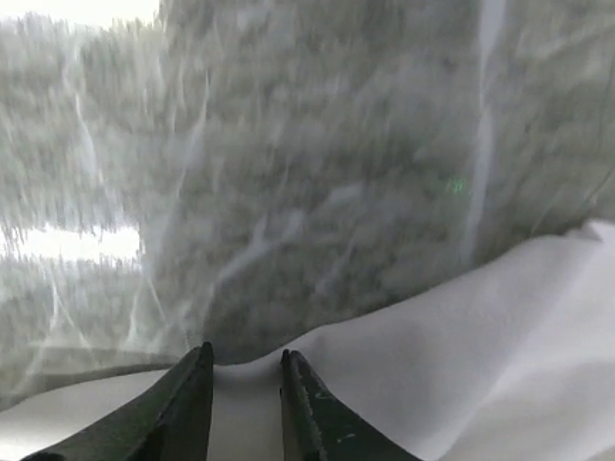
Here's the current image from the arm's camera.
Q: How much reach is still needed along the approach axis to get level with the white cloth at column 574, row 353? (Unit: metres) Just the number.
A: 0.008
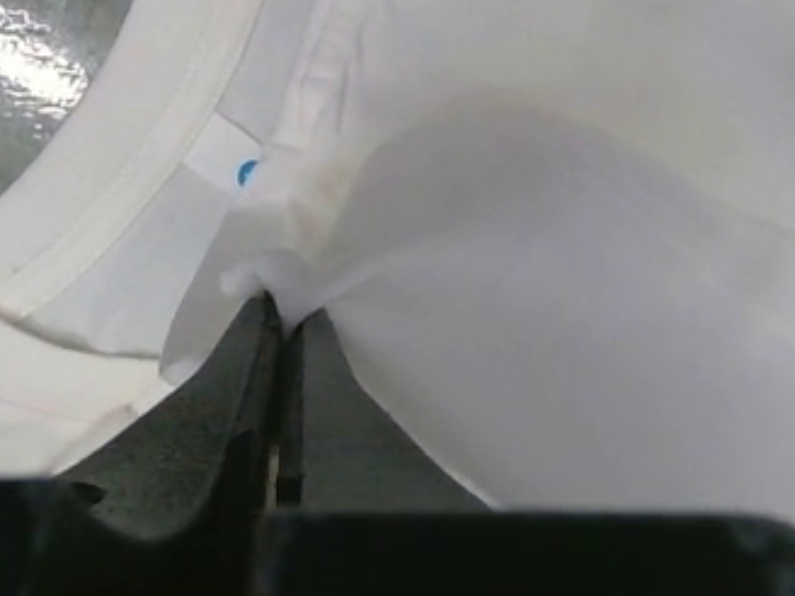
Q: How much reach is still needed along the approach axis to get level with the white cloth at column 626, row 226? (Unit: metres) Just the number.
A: 0.061
